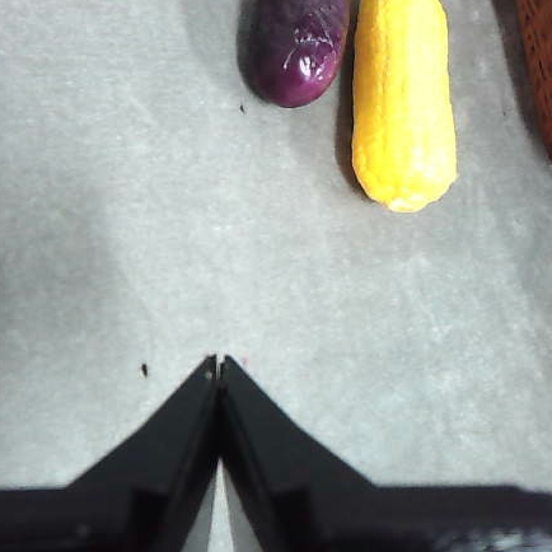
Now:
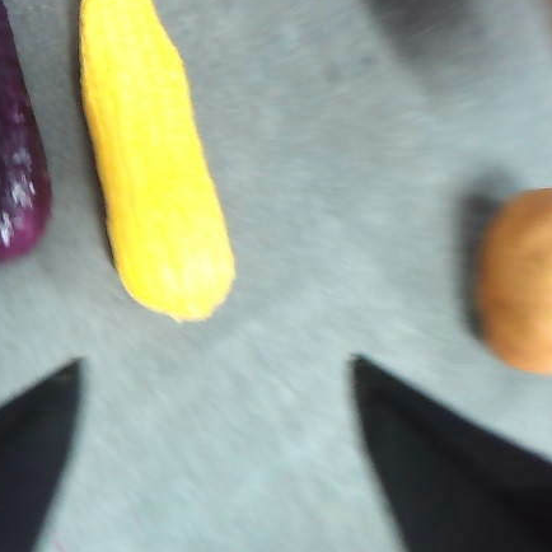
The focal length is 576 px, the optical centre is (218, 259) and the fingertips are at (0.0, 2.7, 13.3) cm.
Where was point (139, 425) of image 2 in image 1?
[327, 295]
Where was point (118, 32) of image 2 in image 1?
out of view
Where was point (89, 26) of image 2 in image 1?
out of view
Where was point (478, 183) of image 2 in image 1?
out of view
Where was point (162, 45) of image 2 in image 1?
[436, 4]
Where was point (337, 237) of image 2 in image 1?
[491, 227]
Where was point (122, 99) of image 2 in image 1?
[409, 21]
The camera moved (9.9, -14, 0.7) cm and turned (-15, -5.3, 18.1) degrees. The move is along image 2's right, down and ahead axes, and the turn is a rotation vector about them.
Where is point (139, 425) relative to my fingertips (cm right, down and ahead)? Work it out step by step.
Same point in image 1: (327, 295)
Lens distortion: small
With the camera's turn undone = (327, 295) rotated by (15, 5.3, -18.1) degrees = (368, 98)
Parallax in y = 98 - 425 = -327 px
Pixels from centre = 98 - 259 = -161 px
Depth = (focal length · move down - pixels from centre · move ahead) / parallax = (576 · (-14) - (-161) · 0.7) / (-327) = (-8064 - (-112.7)) / (-327) = -7951.3 / (-327) = 24.3 cm
Right of the camera = (x - centre x) · depth / focal length = (139 - 218) · 24.3 / 576 = -3.3 cm
Down from the camera = (y - centre y) · depth / focal length = (425 - 259) · 24.3 / 576 = 7.0 cm
From the fingertips = (right, down, depth) - fingertips = (-3.3, 7.0, 24.3) - (0.0, 2.7, 13.3) = (-3.3, 4.3, 11.0) cm
Would closing now pinch that exact spot? no
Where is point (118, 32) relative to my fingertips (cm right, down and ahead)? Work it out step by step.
Same point in image 1: out of view, so can't triangulate
Depth by eye ≈ 22.7 cm
Right of the camera = (x - centre x) · depth / focal length = (118 - 218) · 22.7 / 576 = -3.9 cm
Down from the camera = (y - centre y) · depth / focal length = (32 - 259) · 22.7 / 576 = -8.9 cm
From the fingertips = (right, down, depth) - fingertips = (-3.9, -8.9, 22.7) - (0.0, 2.7, 13.3) = (-3.9, -11.6, 9.4) cm
Would closing now pinch that exact spot? no
